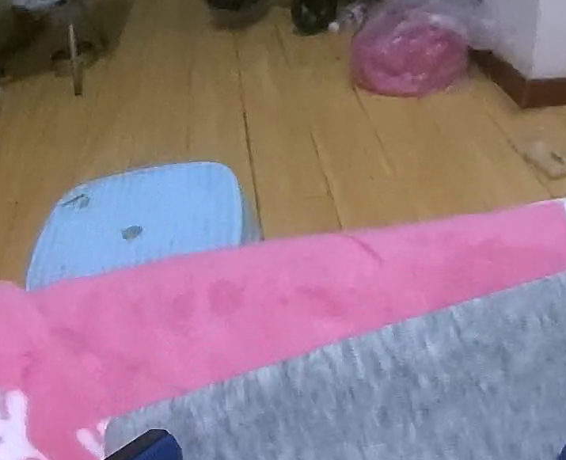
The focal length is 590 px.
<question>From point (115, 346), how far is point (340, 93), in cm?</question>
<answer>Roughly 120 cm.</answer>
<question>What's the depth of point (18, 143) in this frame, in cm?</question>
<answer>The depth is 139 cm.</answer>
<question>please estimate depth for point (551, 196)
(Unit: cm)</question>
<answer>Looks like 99 cm.</answer>
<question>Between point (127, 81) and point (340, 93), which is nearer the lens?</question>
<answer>Should be point (340, 93).</answer>
